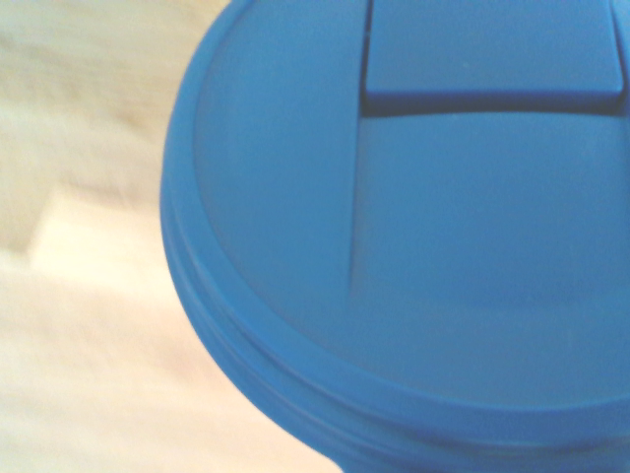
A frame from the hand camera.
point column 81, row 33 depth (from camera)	41 centimeters
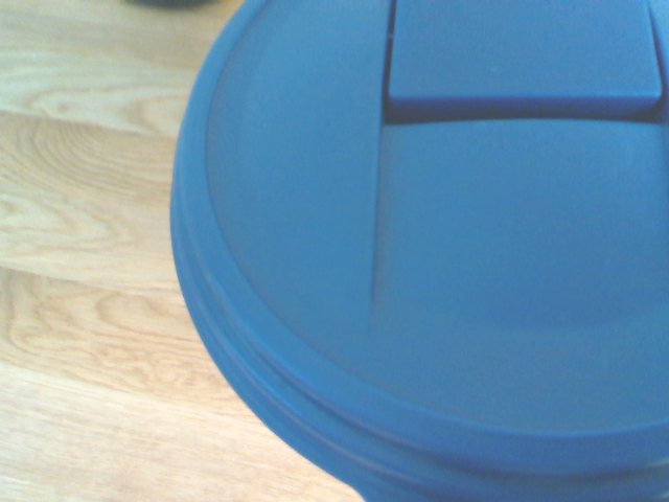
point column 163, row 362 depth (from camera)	32 centimeters
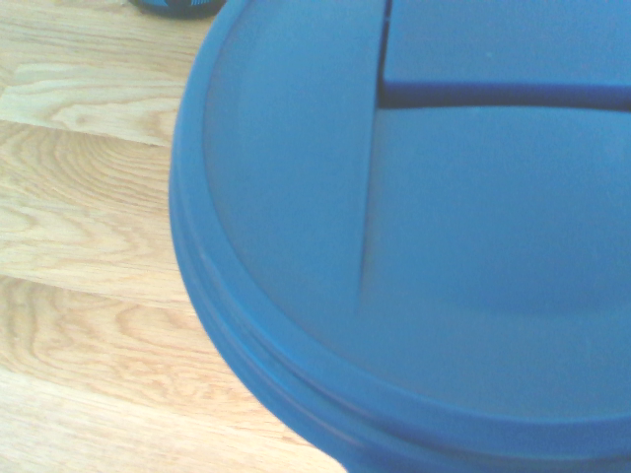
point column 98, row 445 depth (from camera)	30 centimeters
